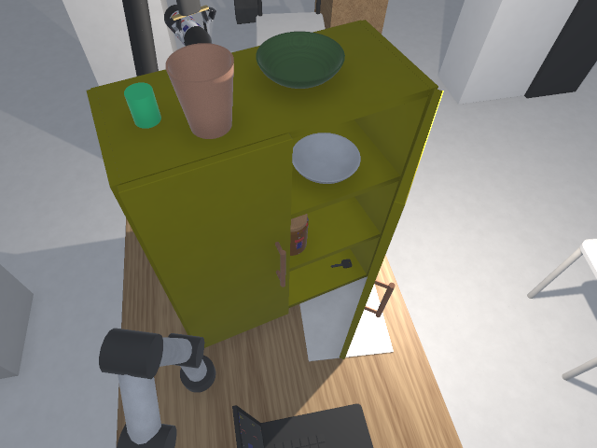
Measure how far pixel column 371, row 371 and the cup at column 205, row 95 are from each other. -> About 2.6 ft.
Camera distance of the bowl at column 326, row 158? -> About 2.7 ft.
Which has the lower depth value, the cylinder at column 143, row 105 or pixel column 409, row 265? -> The cylinder at column 143, row 105.
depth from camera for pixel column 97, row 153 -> About 8.3 ft.
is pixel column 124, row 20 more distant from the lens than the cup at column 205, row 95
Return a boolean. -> True
